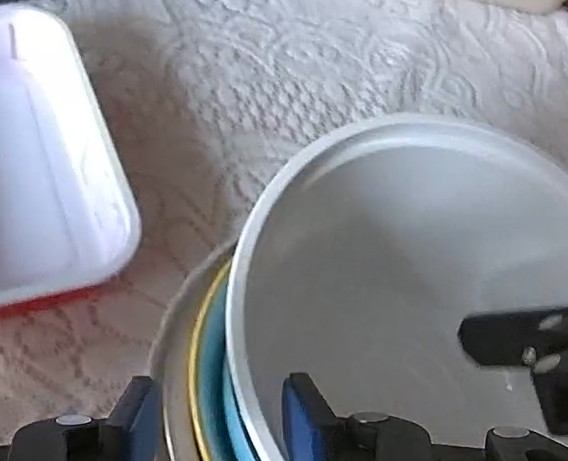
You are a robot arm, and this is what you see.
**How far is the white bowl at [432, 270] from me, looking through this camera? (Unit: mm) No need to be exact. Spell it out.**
Two hundred eleven millimetres.

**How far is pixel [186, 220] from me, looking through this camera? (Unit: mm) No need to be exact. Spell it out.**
Three hundred fourteen millimetres.

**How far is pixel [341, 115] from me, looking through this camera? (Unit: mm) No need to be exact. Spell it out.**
Three hundred ninety-five millimetres.

